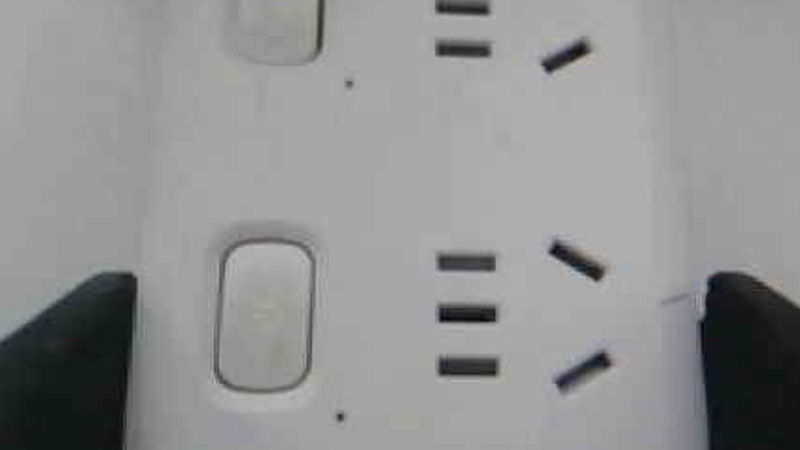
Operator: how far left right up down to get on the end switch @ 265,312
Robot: Left by 2.0 cm / up by 1.1 cm.
